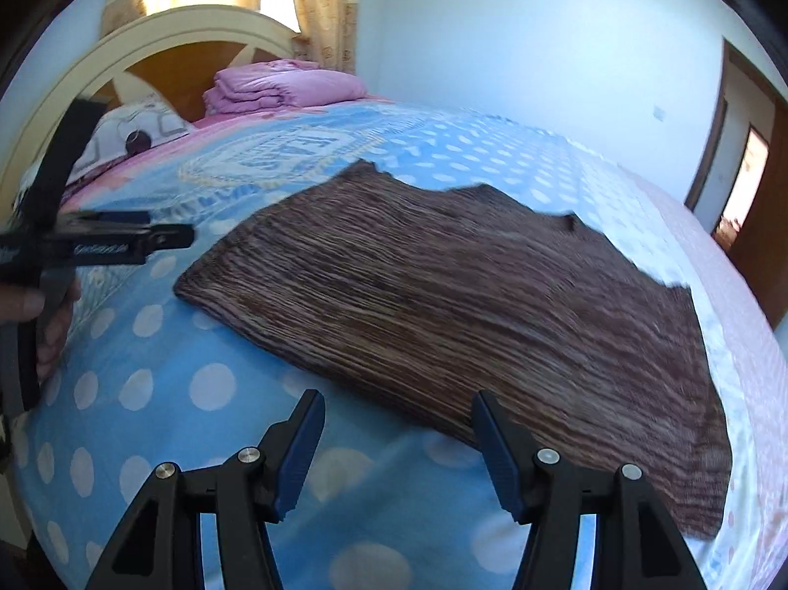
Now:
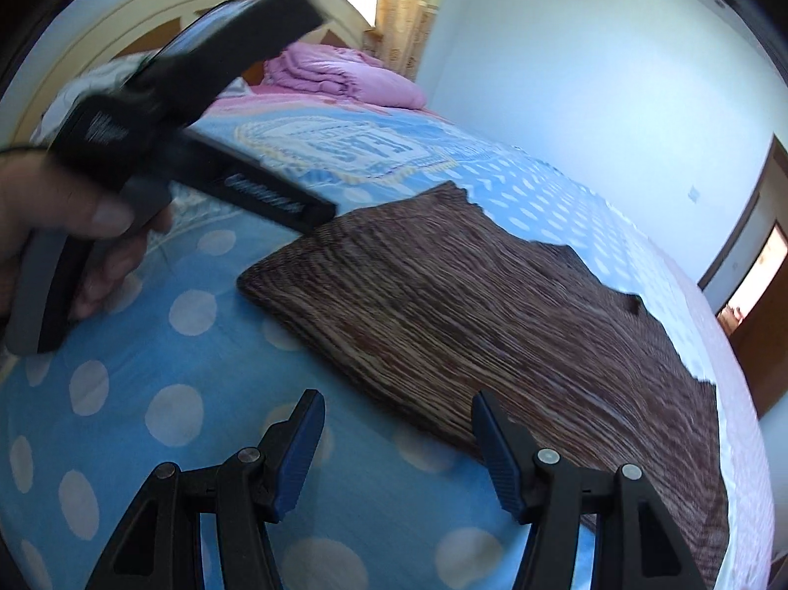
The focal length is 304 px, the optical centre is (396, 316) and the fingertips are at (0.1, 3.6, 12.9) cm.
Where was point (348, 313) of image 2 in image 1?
[248, 291]
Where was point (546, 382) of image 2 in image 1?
[428, 309]
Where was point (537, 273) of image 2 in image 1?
[443, 217]
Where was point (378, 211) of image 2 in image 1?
[279, 205]
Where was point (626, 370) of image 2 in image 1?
[543, 284]
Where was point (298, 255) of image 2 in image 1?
[213, 259]
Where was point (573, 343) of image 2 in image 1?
[469, 269]
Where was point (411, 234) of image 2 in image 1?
[308, 215]
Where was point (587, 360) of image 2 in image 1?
[483, 282]
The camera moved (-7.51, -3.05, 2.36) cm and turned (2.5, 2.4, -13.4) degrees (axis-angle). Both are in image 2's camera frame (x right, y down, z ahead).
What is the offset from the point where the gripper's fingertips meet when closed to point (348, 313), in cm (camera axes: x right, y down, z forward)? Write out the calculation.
Same point in image 1: (248, 291)
Lens distortion: too large to triangulate
Estimated depth ≈ 15.9 cm
Right of the camera = (x − centre x) × depth ÷ focal length = (348 − 396) × 15.9 ÷ 304 = -2.5 cm
Down from the camera = (y − centre y) × depth ÷ focal length = (313 − 316) × 15.9 ÷ 304 = -0.2 cm
From the fingertips = (right, down, depth) − fingertips = (-2.5, -0.2, 15.9) − (0.1, 3.6, 12.9) = (-2.6, -3.8, 3.0) cm
Between the fingers? no
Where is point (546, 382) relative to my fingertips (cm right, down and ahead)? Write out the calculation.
Same point in image 1: (428, 309)
Lens distortion: too large to triangulate
Estimated depth ≈ 15.8 cm
Right of the camera ≈ 8.7 cm
Down from the camera ≈ 3.8 cm
From the fingertips = (right, down, depth) − fingertips = (8.7, 3.8, 15.8) − (0.1, 3.6, 12.9) = (8.6, 0.2, 2.9) cm
Between the fingers? no
